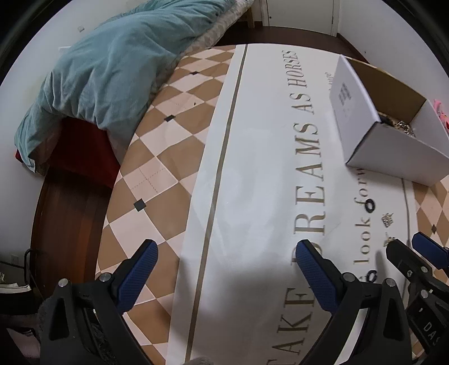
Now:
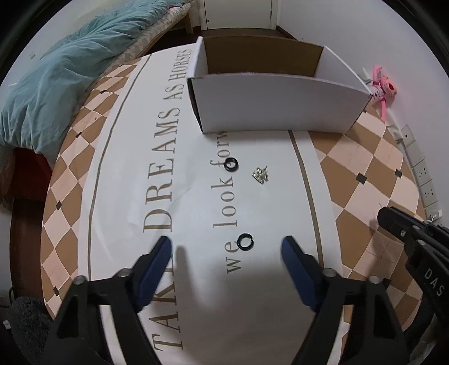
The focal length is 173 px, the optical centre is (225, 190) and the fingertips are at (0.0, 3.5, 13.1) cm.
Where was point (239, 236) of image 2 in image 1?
[369, 271]
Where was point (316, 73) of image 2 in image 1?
[413, 120]
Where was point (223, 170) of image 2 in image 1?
[364, 210]
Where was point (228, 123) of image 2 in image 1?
[371, 163]
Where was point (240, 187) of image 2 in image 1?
[373, 228]
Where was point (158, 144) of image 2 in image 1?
[302, 164]
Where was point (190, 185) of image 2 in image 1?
[339, 220]
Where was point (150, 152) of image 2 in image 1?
[294, 171]
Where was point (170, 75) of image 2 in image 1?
[287, 78]
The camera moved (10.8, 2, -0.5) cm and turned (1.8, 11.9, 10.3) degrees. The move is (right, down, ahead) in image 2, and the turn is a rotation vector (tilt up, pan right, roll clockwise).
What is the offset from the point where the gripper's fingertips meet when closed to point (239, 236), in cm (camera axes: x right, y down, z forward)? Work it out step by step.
Same point in image 1: (369, 271)
Lens distortion: too large to triangulate
Depth ~ 13.2 cm
Right of the camera = (x - centre x) * depth / focal length = (239 - 225) * 13.2 / 173 = 1.1 cm
Down from the camera = (y - centre y) * depth / focal length = (236 - 190) * 13.2 / 173 = 3.5 cm
From the fingertips = (right, down, depth) - fingertips = (1.1, 3.5, 13.2) - (0.0, 3.5, 13.1) = (1.1, 0.0, 0.1) cm
Between the fingers? yes
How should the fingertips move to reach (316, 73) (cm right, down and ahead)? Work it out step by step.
Same point in image 1: (413, 120)
Lens distortion: too large to triangulate
Depth ~ 19.1 cm
Right of the camera ~ 13.9 cm
Down from the camera ~ -17.9 cm
From the fingertips = (right, down, depth) - fingertips = (13.9, -17.9, 19.1) - (0.0, 3.5, 13.1) = (13.9, -21.4, 6.0) cm
Between the fingers? no
